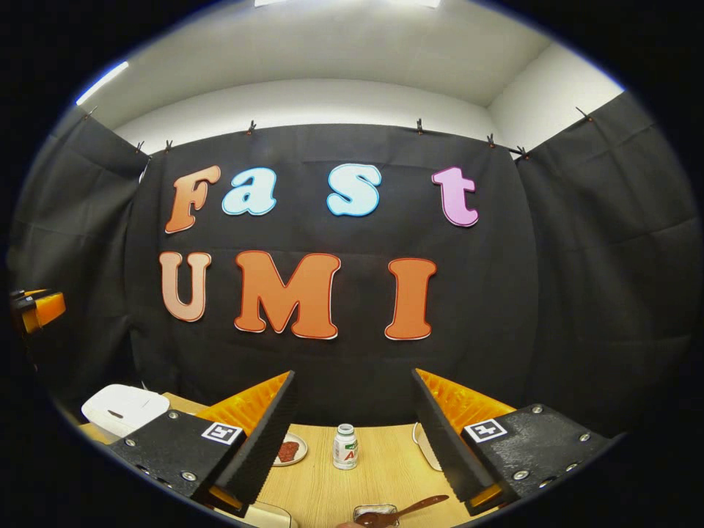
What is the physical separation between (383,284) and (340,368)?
340mm

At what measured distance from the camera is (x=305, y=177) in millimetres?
795

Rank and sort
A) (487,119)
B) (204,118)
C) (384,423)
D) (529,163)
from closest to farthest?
(384,423)
(529,163)
(204,118)
(487,119)

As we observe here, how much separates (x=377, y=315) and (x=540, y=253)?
2.424 feet

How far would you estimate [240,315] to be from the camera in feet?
2.327

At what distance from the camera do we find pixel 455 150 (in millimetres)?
887

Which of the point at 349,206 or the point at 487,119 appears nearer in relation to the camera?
the point at 349,206

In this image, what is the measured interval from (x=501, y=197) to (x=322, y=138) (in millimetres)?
814

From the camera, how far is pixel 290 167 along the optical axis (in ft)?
2.620

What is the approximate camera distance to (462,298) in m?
0.742

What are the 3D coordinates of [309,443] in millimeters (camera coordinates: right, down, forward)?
(-130, 611, 503)

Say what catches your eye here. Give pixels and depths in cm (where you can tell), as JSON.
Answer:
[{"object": "small container", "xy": [364, 510]}, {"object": "rice cooker", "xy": [123, 409]}, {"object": "table", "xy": [336, 491]}, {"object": "white bottle", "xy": [344, 446], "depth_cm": 36.1}, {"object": "brown wooden spoon", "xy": [420, 504]}]

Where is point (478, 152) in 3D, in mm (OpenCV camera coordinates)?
(612, -620, 904)

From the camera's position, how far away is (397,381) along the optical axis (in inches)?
27.19

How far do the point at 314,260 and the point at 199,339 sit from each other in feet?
1.773

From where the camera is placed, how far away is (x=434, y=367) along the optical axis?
0.698 m

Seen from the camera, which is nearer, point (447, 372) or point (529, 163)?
point (447, 372)

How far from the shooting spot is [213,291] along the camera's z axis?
70.9cm
